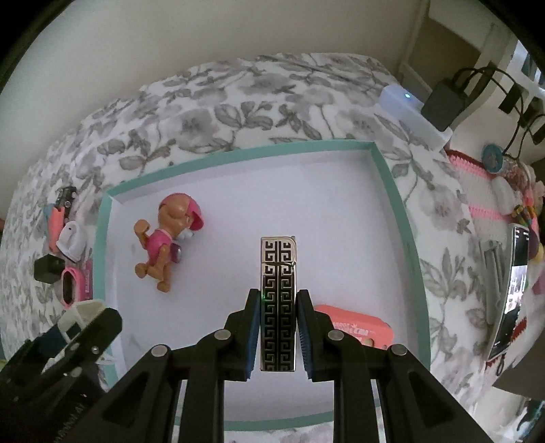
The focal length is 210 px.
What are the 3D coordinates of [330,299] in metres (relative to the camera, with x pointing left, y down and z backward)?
(-0.044, 0.048, -0.163)

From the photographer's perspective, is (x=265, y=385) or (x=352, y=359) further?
(x=265, y=385)

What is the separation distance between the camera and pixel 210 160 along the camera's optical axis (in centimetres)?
17.7

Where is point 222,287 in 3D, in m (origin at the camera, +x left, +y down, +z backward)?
(0.044, 0.040, -0.169)

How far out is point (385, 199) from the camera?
178 mm

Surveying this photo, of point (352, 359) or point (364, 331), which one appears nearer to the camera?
point (352, 359)

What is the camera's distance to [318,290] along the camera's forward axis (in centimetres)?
16.5

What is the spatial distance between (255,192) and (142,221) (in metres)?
0.104

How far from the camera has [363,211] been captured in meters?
0.183

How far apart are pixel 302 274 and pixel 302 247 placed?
2.3 centimetres

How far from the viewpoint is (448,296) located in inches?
6.21

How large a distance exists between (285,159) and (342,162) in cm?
5.9

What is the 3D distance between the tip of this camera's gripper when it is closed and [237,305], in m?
0.051

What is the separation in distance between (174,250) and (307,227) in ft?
0.370

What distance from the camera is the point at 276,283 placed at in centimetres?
11.3

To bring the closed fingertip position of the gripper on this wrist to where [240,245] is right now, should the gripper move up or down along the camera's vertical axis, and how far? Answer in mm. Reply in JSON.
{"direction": "up", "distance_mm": 32}

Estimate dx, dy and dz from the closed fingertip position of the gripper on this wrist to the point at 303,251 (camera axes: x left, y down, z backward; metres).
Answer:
(-0.022, -0.027, -0.046)

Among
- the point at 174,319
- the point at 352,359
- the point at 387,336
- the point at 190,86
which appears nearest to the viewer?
the point at 352,359

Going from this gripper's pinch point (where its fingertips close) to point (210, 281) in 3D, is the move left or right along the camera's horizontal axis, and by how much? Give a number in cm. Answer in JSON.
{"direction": "left", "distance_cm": 5.7}

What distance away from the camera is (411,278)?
0.152m

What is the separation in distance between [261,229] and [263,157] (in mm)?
67

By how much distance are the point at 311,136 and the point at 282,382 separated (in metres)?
0.244

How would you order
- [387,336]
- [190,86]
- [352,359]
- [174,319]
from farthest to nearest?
[190,86], [174,319], [387,336], [352,359]

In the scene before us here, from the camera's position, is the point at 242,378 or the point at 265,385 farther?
the point at 265,385

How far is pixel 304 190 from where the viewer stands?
0.624ft

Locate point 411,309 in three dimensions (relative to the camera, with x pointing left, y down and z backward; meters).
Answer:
(-0.121, 0.062, -0.151)

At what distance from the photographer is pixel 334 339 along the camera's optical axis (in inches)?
2.86
